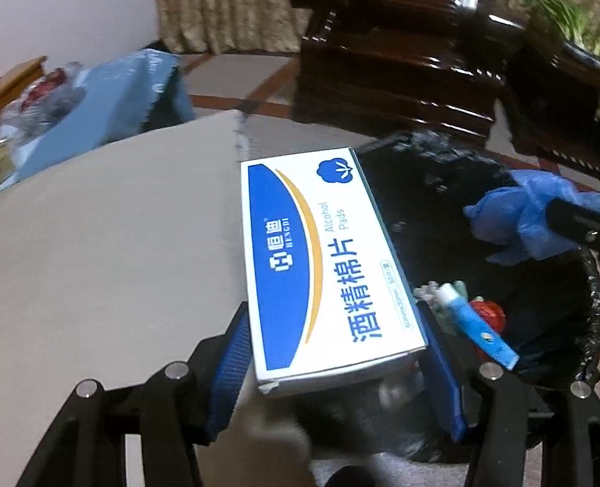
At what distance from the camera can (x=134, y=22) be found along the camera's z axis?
174.8 centimetres

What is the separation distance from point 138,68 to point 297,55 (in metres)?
1.434

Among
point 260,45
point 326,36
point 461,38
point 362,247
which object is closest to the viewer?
point 362,247

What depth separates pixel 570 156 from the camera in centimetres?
106.3

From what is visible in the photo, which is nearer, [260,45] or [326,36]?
[326,36]

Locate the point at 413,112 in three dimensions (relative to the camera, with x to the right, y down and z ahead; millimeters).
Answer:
(413, -485, 1073)

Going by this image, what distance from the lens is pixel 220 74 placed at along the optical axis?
176.3 cm

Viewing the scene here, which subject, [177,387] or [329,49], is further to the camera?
[329,49]

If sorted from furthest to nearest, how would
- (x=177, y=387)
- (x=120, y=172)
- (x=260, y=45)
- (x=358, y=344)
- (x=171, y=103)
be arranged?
1. (x=260, y=45)
2. (x=171, y=103)
3. (x=120, y=172)
4. (x=358, y=344)
5. (x=177, y=387)

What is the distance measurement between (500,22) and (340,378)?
44.13 inches

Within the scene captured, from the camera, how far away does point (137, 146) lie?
0.453 metres

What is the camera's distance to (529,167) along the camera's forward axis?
110.2cm

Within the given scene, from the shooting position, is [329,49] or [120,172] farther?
[329,49]

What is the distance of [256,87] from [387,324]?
5.730ft

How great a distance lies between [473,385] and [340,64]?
4.015 feet

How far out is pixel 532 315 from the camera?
0.946ft

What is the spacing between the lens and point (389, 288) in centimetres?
10.6

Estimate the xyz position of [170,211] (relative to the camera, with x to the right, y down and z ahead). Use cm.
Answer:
(-15.5, -3.6, 36.4)

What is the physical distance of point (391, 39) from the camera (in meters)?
1.125

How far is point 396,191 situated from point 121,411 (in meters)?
0.359

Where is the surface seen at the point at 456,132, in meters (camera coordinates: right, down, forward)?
(0.578, -0.412, 1.053)

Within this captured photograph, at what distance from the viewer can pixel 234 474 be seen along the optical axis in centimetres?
19.9

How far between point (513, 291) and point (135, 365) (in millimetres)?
416
